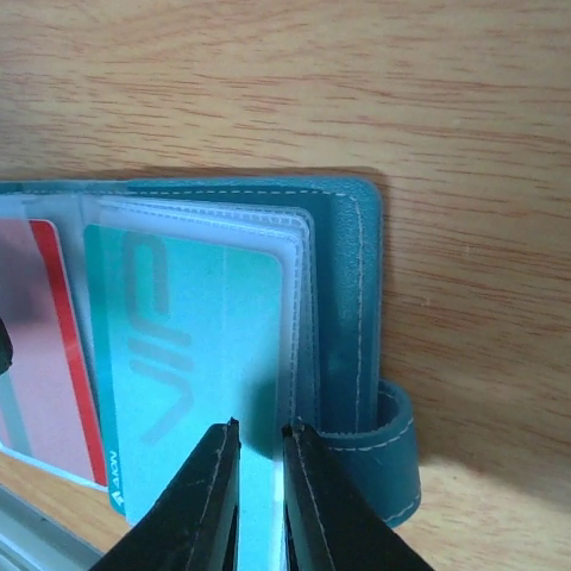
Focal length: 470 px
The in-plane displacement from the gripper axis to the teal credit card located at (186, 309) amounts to 16 mm left and 23 mm up.
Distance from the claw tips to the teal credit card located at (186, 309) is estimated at 33 mm.
